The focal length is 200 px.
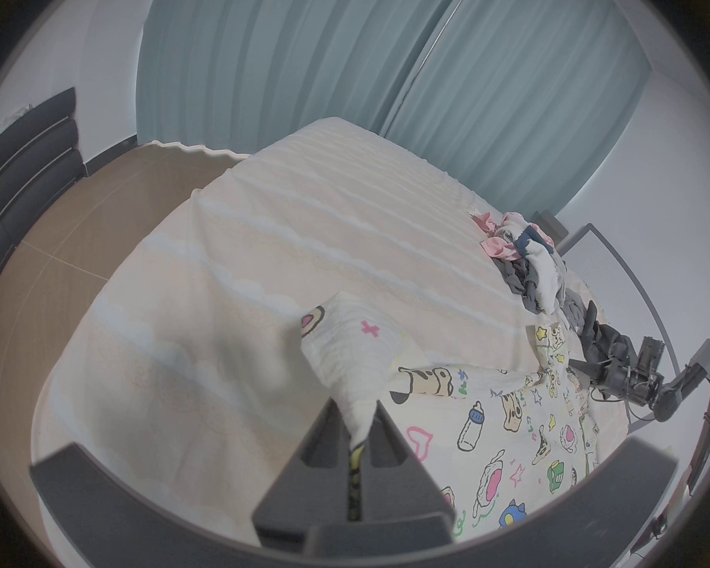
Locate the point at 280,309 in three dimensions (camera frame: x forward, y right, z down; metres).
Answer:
(0.147, -0.057, 0.019)

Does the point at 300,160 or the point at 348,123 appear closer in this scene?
the point at 300,160

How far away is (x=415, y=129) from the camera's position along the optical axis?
3.164 feet

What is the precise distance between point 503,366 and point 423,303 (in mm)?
135

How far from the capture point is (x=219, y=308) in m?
0.12

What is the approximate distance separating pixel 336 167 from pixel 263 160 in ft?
0.47

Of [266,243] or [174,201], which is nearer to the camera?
[266,243]

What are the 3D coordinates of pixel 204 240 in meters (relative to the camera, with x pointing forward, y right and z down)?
(0.153, -0.134, -0.039)

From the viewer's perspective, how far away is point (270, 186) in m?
0.24

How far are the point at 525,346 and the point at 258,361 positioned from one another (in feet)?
1.17

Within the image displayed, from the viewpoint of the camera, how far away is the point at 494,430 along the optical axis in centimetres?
13.3

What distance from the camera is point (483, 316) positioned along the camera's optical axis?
0.25 m

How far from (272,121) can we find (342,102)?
42.1 cm

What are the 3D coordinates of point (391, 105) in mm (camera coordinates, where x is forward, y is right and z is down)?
(861, 201, -965)

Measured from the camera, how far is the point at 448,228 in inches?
15.55

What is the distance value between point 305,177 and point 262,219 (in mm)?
138

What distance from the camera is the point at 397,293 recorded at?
0.684ft

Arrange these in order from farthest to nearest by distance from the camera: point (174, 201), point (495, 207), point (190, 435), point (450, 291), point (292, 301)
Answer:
point (495, 207) > point (174, 201) > point (450, 291) > point (292, 301) > point (190, 435)

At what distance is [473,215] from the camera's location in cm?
56.8

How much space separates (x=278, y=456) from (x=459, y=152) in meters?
1.51

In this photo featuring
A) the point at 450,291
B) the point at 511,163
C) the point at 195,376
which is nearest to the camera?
the point at 195,376

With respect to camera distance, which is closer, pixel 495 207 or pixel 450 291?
pixel 450 291

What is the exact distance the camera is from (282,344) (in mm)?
131
